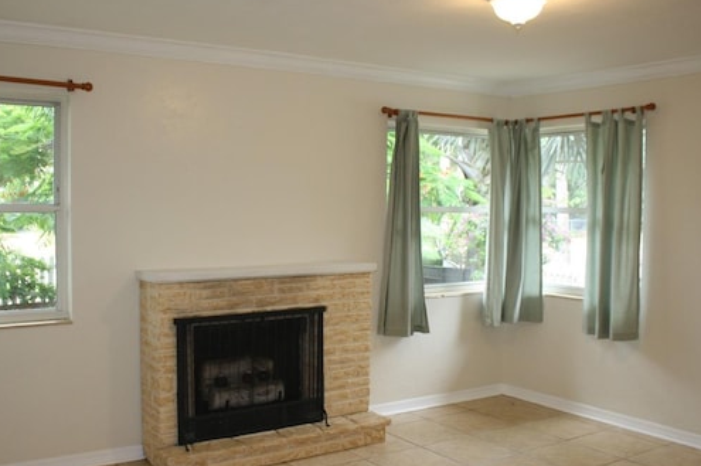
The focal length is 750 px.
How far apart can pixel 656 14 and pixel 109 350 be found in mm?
3415

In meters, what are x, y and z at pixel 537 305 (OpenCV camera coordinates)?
(1.41, 0.55, 5.75)

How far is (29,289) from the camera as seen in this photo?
13.5 ft

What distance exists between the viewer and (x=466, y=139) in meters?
5.88

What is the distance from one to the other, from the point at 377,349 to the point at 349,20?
246cm

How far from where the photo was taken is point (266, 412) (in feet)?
14.8

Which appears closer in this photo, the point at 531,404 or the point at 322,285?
the point at 322,285

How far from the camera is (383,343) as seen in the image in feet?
17.7

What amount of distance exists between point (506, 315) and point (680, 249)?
53.7 inches

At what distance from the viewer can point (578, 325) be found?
18.3 ft

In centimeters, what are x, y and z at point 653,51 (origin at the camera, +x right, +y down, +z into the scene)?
(183, -109, 464)

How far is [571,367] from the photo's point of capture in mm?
5637

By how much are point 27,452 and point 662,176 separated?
4247 mm

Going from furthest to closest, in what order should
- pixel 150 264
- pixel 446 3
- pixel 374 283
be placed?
pixel 374 283 → pixel 150 264 → pixel 446 3

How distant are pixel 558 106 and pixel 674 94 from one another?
896 millimetres

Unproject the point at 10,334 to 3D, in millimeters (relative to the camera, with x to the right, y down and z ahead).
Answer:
(-1835, 551, 3950)

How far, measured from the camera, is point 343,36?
4211 mm

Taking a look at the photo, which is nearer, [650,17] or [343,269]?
[650,17]

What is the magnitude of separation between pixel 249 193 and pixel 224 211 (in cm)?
21

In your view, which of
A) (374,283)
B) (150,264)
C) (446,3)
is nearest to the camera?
(446,3)

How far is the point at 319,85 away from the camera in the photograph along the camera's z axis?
5.00 metres

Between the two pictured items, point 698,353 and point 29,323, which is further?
point 698,353

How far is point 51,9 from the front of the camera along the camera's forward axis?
3.60m
